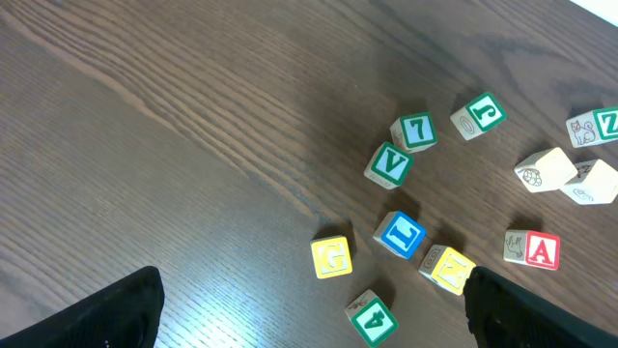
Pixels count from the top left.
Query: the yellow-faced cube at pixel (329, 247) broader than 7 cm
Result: No
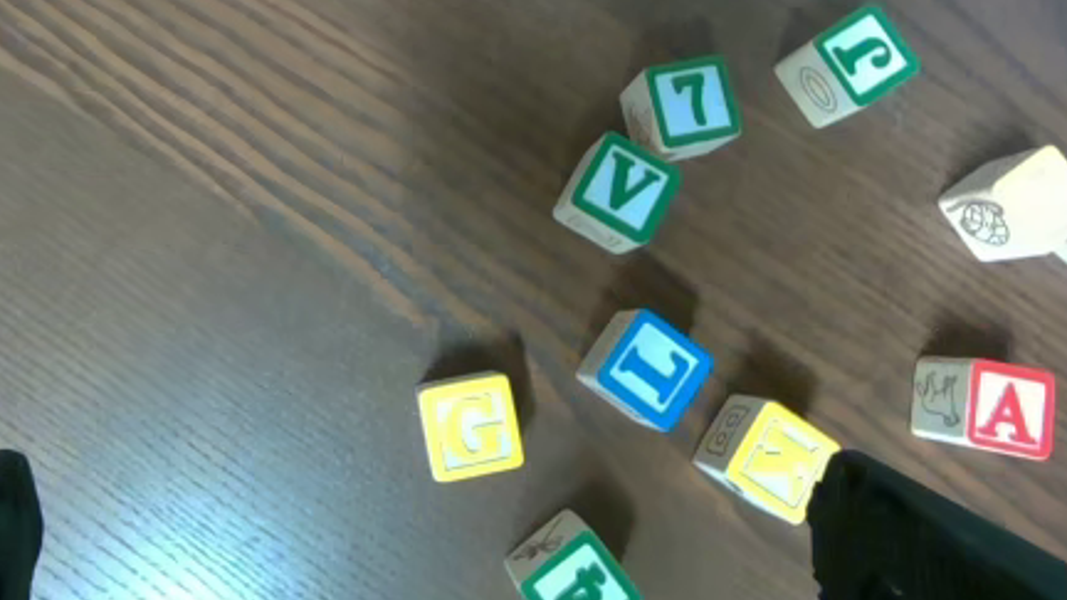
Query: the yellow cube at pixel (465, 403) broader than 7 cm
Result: No
